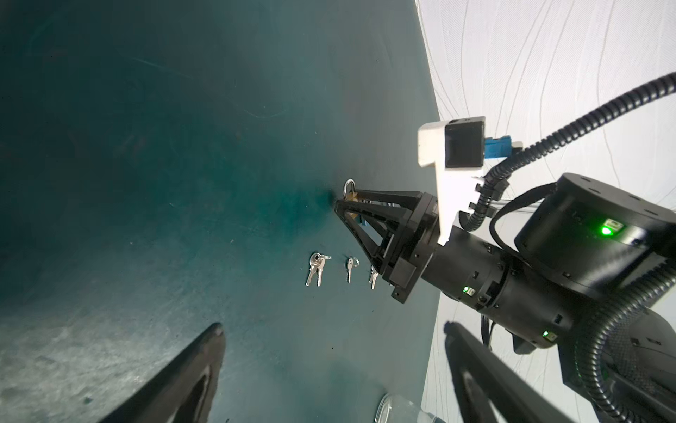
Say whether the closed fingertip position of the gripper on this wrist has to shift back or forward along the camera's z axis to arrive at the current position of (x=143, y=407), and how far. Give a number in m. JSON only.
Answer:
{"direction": "back", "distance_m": 0.033}

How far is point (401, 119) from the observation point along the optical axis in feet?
1.36

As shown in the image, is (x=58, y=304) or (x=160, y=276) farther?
(x=160, y=276)

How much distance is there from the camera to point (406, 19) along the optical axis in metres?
0.40

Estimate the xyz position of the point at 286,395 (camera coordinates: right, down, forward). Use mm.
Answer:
(-47, 179, 235)

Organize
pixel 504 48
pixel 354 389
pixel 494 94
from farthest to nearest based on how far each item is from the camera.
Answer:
pixel 494 94 > pixel 504 48 > pixel 354 389

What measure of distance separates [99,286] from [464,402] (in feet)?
0.56

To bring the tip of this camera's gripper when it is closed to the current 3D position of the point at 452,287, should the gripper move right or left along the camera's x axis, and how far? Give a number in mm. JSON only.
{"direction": "right", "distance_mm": 101}

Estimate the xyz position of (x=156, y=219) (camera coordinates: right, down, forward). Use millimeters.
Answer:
(-102, 9, 137)

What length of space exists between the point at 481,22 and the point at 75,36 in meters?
0.55

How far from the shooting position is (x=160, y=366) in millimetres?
145

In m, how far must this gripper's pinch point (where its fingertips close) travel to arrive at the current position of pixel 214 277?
0.11

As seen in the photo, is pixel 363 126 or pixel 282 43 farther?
pixel 363 126

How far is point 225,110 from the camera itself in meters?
0.17

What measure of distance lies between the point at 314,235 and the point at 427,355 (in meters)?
0.66

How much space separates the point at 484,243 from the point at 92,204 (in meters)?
0.27

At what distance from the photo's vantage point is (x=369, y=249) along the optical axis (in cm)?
24.1

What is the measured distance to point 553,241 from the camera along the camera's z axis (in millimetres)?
161

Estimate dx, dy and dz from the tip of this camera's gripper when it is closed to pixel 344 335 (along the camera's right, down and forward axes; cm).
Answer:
(1.6, 11.5, 22.3)

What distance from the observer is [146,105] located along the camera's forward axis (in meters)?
0.13

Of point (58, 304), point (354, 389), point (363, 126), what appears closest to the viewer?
point (58, 304)

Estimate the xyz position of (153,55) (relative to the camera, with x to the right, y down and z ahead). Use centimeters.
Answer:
(-9.9, -7.6, 13.0)

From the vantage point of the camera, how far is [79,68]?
0.356 feet

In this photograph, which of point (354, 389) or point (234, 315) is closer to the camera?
point (234, 315)

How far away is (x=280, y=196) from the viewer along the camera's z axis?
8.25 inches

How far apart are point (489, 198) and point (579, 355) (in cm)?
11.4

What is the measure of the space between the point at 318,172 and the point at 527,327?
0.21 metres
